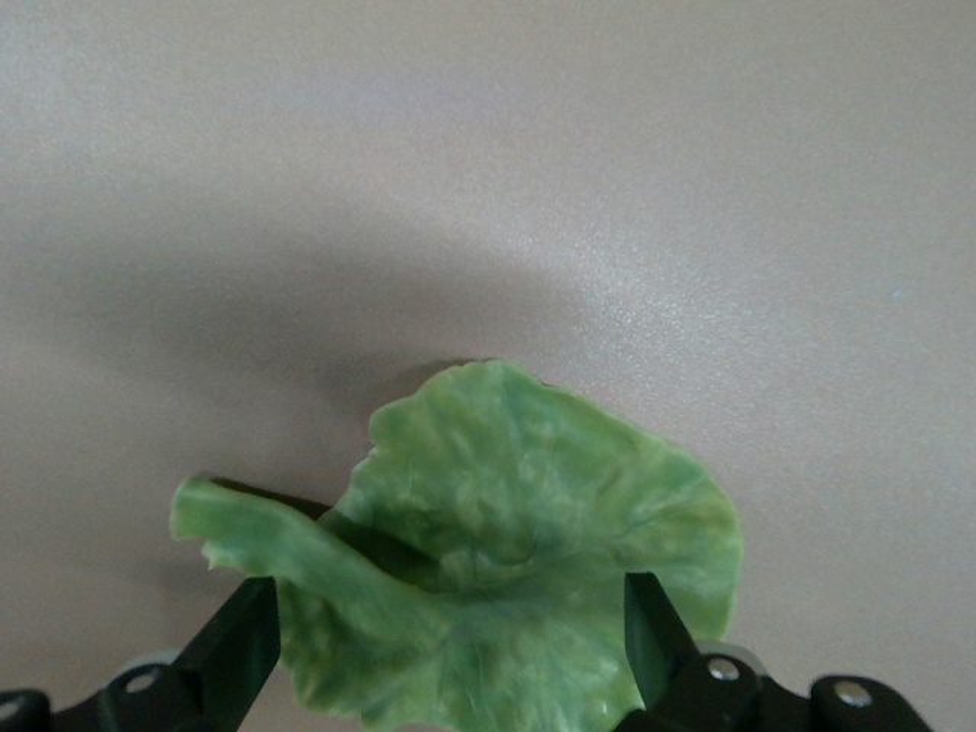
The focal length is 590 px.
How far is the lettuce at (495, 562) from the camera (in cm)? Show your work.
True size ~ 11.7 cm
Edge pixels: (281, 655), (706, 473)
Size in the image = sqrt((706 - 281)**2 + (655 - 473)**2) = 462 px
Distance from the camera = focal length * true size / size in the image = 590 * 11.7 / 462 = 14.9 cm
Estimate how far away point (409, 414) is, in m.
0.148
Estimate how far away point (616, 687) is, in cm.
15.3
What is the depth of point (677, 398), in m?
0.156
